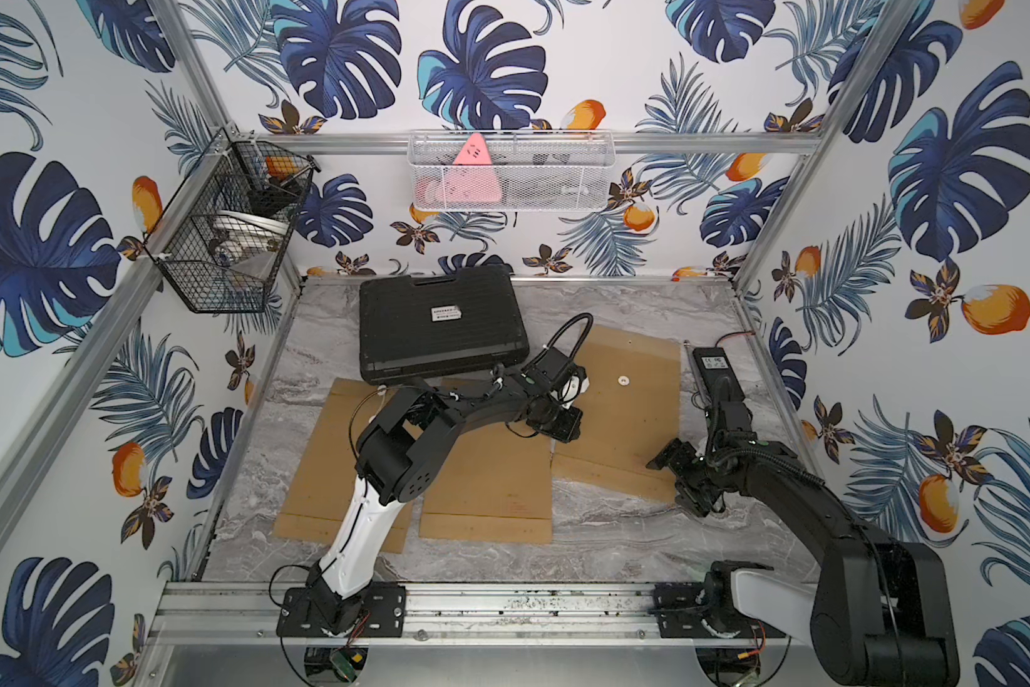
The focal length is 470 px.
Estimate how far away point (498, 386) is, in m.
0.670
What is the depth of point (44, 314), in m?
0.570
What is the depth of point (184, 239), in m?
0.776
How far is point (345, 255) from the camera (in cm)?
123.4
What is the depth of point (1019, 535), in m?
0.585
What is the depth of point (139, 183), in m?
0.723
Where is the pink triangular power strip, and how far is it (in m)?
(471, 178), 0.931 m
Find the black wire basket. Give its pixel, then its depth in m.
(216, 243), 0.853 m
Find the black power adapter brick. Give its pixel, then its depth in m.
(715, 364), 1.044 m
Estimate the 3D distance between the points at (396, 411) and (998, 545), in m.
0.803
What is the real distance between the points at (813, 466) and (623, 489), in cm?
42.1
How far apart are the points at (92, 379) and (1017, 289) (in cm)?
118.5
